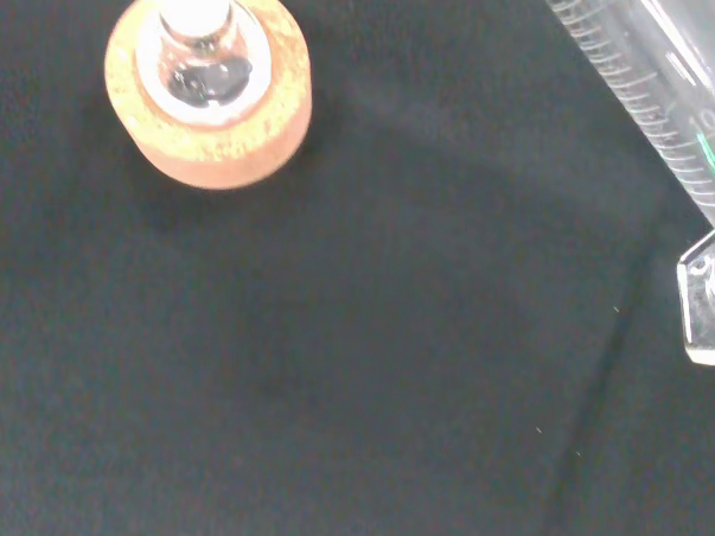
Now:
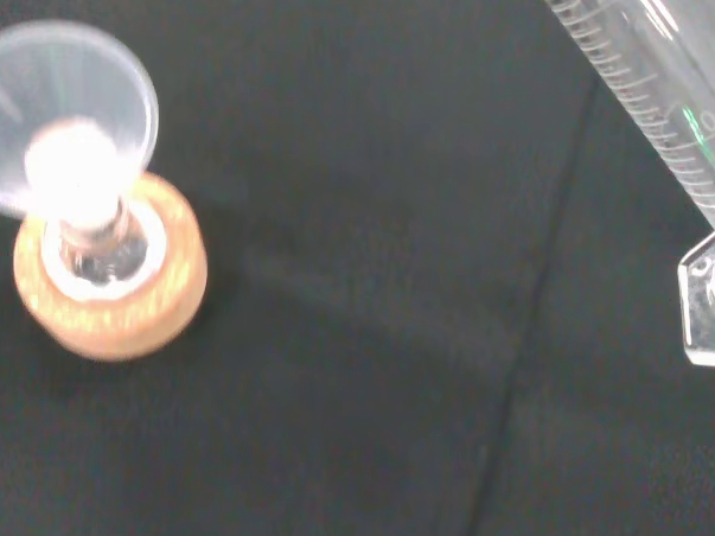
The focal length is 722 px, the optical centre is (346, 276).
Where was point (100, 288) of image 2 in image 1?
[202, 111]
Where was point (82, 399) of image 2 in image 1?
[182, 231]
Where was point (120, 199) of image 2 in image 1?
[230, 3]
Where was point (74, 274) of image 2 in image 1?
[173, 92]
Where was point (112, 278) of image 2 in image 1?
[214, 99]
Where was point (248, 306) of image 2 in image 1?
[354, 139]
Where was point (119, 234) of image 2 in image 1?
[226, 45]
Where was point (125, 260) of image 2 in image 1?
[227, 79]
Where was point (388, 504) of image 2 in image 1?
[503, 353]
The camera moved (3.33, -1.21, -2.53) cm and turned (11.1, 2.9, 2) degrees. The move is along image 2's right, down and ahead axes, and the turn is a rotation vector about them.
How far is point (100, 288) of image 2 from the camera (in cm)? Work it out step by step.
Same point in image 1: (202, 111)
Lens distortion: small
With the camera's turn undone = (202, 111) rotated by (-11.1, -2.9, -2) degrees = (164, 258)
Parallax in x = 164 − 100 = 64 px
Pixels from centre = 164 − 346 = -182 px
Depth = (focal length × move right − pixels from centre × move ahead) / parallax = (722 × 3.33 − (-182) × (-2.53)) / 64 = (2404.26 − 460.46) / 64 = 1943.8 / 64 = 30.4 cm
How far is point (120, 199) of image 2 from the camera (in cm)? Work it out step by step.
Same point in image 1: (230, 3)
Lens distortion: small
With the camera's turn undone = (230, 3) rotated by (-11.1, -2.9, -2) degrees = (192, 157)
Parallax in x = 192 − 120 = 72 px
Pixels from centre = 192 − 346 = -154 px
Depth = (focal length × move right − pixels from centre × move ahead) / parallax = (722 × 3.33 − (-154) × (-2.53)) / 72 = (2404.26 − 389.62) / 72 = 2014.64 / 72 = 28.0 cm
